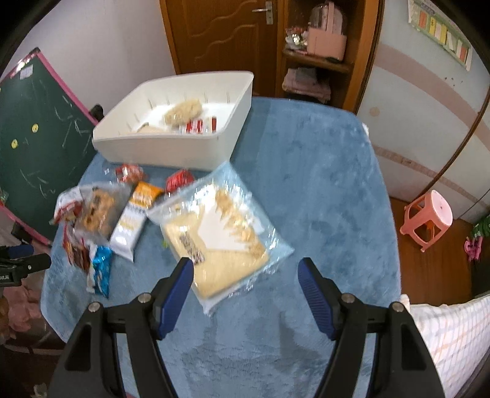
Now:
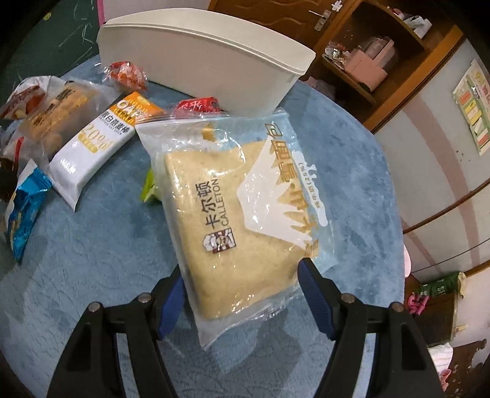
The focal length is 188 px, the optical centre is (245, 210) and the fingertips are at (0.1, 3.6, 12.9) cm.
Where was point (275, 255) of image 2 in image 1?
[230, 258]
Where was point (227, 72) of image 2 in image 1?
[182, 150]
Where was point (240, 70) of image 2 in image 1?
[188, 147]
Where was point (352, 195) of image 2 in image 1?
[313, 189]
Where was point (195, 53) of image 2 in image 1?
[159, 145]
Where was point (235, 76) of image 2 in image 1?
[188, 150]
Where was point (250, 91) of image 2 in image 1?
[202, 155]
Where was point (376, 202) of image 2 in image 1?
[345, 183]
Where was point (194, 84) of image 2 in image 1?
[171, 160]
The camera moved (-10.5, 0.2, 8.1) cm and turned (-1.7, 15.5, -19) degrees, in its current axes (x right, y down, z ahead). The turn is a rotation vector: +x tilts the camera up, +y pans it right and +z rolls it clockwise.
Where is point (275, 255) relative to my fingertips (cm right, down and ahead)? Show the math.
Same point in image 1: (230, 258)
Lens distortion: small
Without the rotation = (230, 258) rotated by (1.7, -15.5, 19) degrees = (162, 239)
Shift in x = 162 - 275 = -113 px
Pixels from centre = 162 - 245 = -83 px
Depth = (focal length · move right - pixels from centre · move ahead) / shift = (188 · (-10.5) - (-83) · 8.1) / (-113) = (-1974 - (-672.3)) / (-113) = -1301.7 / (-113) = 11.5 cm
Right of the camera = (x - centre x) · depth / focal length = (275 - 245) · 11.5 / 188 = 1.8 cm
Down from the camera = (y - centre y) · depth / focal length = (255 - 210) · 11.5 / 188 = 2.8 cm
Offset = (right, down, depth) - fingertips = (1.8, 2.8, 11.5) - (0.1, 3.6, 12.9) = (1.7, -0.8, -1.4) cm
Between the fingers? maybe
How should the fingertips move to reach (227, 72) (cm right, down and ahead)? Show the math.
Same point in image 1: (182, 150)
Lens distortion: noticeable, but triangulation still works here
Without the rotation = (182, 150) rotated by (1.7, -15.5, 19) degrees = (147, 107)
Shift in x = 147 - 227 = -80 px
Pixels from centre = 147 - 245 = -98 px
Depth = (focal length · move right - pixels from centre · move ahead) / shift = (188 · (-10.5) - (-98) · 8.1) / (-80) = (-1974 - (-793.8)) / (-80) = -1180.2 / (-80) = 14.8 cm
Right of the camera ≈ -1.7 cm
Down from the camera ≈ -13.7 cm
Offset = (right, down, depth) - fingertips = (-1.7, -13.7, 14.8) - (0.1, 3.6, 12.9) = (-1.8, -17.3, 1.9) cm
Between the fingers? no
